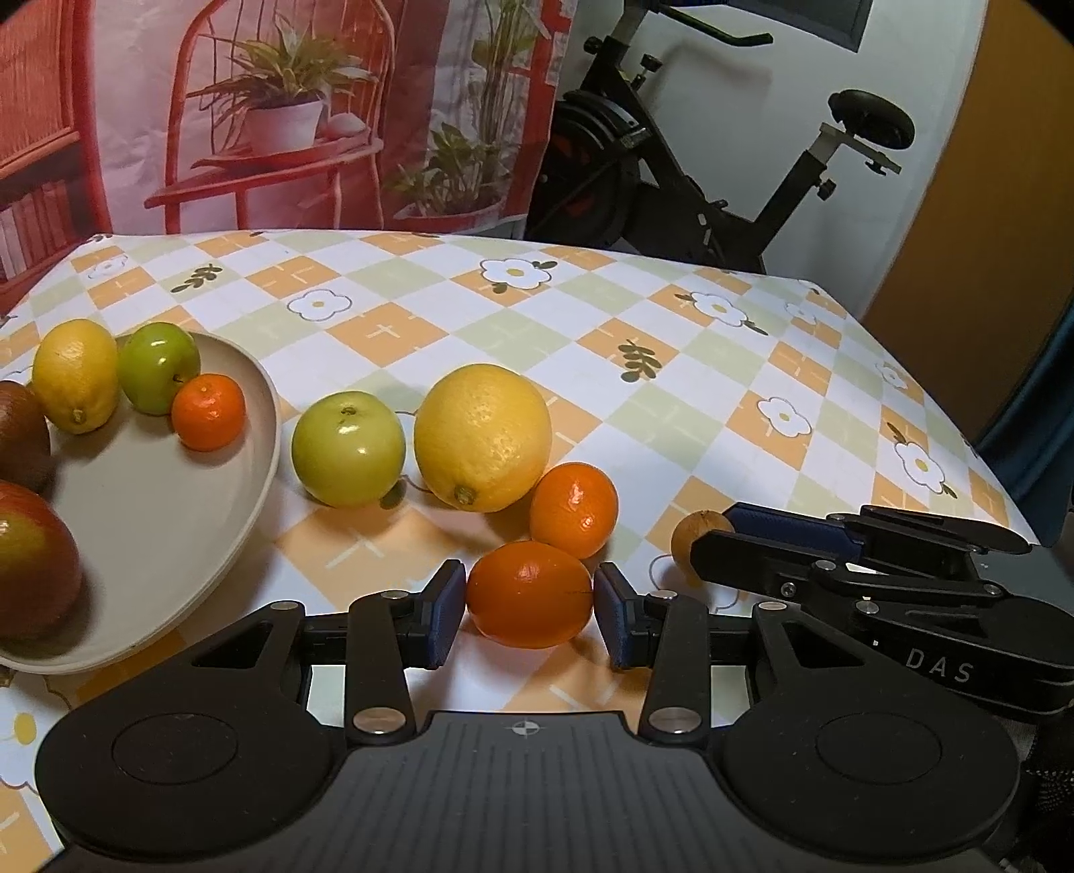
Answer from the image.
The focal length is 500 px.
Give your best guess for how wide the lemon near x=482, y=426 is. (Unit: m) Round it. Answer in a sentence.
The width across the lemon near x=482, y=426 works out to 0.05 metres.
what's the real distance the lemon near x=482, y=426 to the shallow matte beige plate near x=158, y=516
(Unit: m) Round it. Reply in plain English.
Straight-line distance, the lemon near x=482, y=426 to the shallow matte beige plate near x=158, y=516: 0.15 metres.
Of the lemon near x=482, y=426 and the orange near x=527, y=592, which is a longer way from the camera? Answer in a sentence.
Of the pair the lemon near x=482, y=426 and the orange near x=527, y=592, the one farther out is the lemon.
